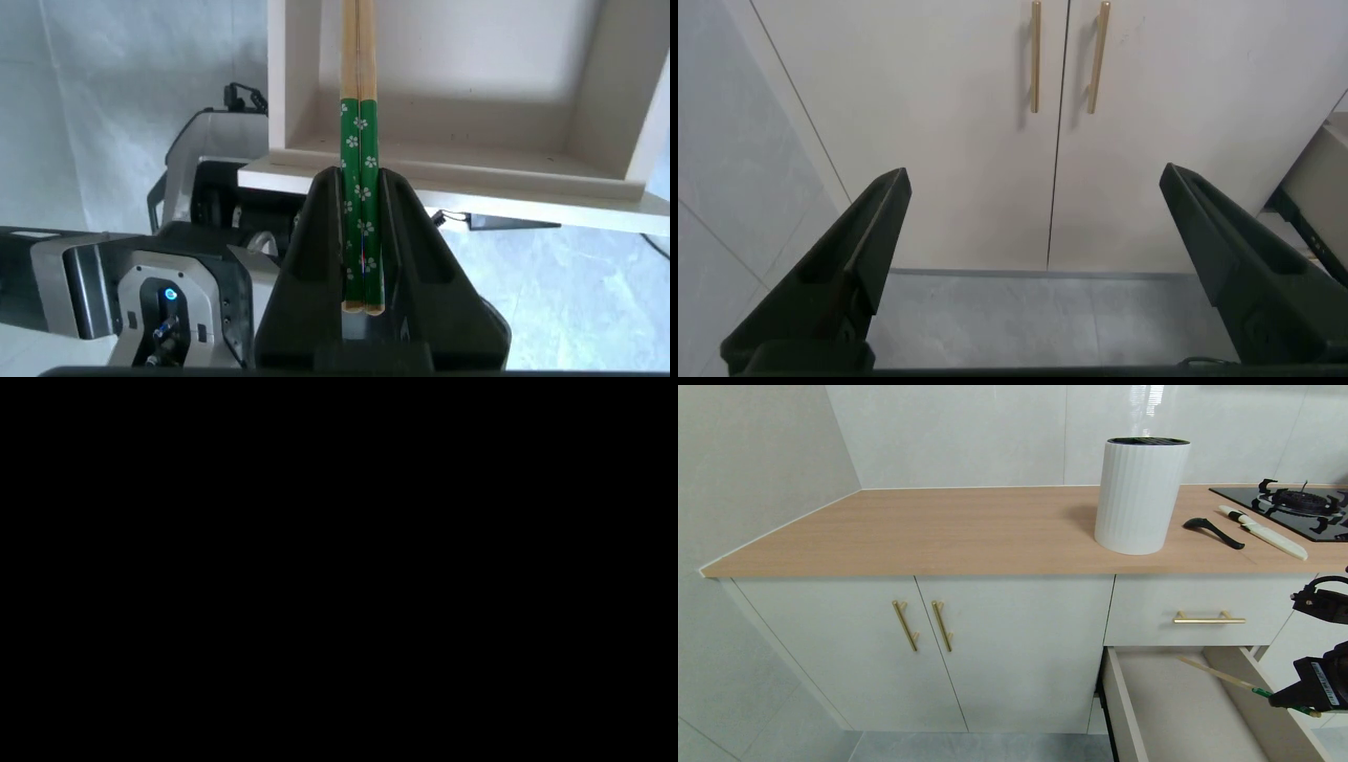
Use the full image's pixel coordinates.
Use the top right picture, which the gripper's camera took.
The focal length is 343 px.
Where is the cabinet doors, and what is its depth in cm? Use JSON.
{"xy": [1150, 157], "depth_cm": 51.9}
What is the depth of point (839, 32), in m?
0.40
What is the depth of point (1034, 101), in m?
0.45
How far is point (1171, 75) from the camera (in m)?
0.43
